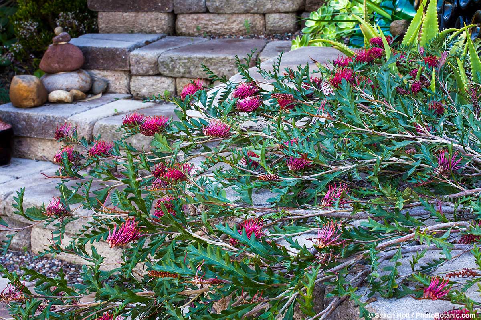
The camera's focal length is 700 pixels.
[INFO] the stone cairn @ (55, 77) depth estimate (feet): 10.6
